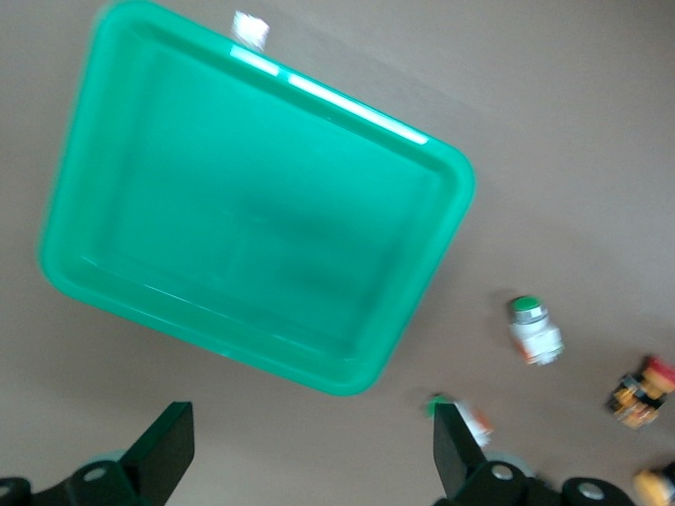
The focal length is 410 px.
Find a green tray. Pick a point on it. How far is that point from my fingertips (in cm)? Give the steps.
Where the fingertips would meet: at (315, 412), depth ≈ 16.4 cm
Green tray: at (239, 210), depth ≈ 39.1 cm
Forward = object depth - fingertip depth = 39.1 - 16.4 = 22.7 cm
Right of the fingertips ≈ -8.6 cm
Down from the fingertips ≈ -10.7 cm
Straight-line distance = √(forward² + right² + down²) = √(22.7² + (-8.6)² + (-10.7)²) = 26.5 cm
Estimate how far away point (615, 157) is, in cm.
38.2
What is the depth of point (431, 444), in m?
0.487
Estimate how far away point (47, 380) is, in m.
0.444
